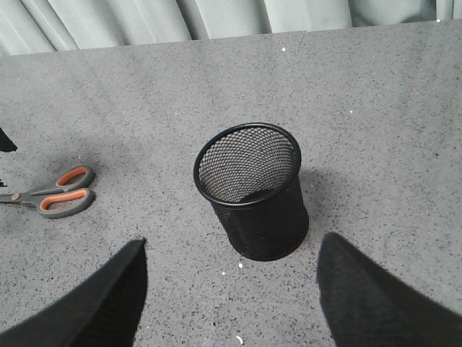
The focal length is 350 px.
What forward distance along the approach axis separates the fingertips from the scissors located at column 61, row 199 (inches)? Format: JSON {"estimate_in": 12.2}
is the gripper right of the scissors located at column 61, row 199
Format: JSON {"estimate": true}
